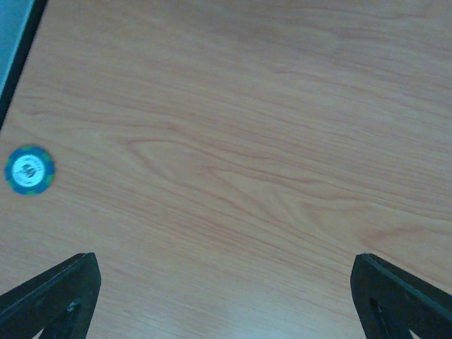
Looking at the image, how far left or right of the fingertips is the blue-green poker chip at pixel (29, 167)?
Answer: Left 16 centimeters.
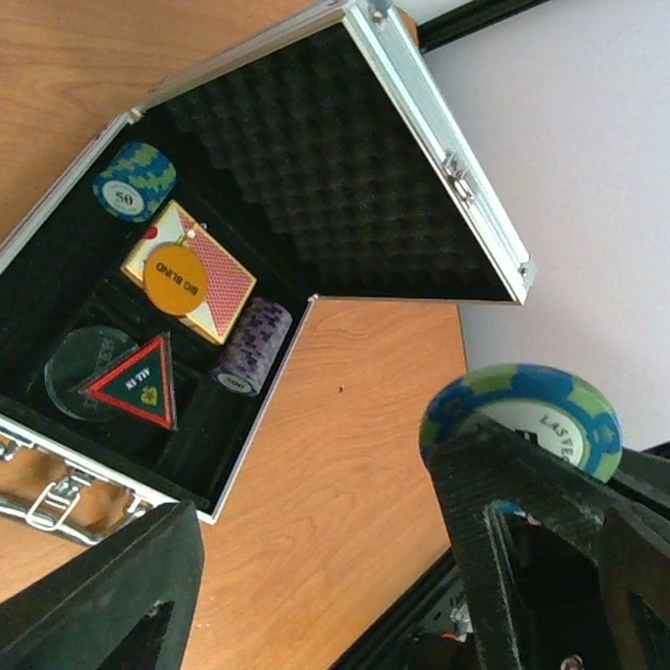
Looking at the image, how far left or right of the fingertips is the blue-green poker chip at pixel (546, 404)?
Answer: Right 3 centimeters.
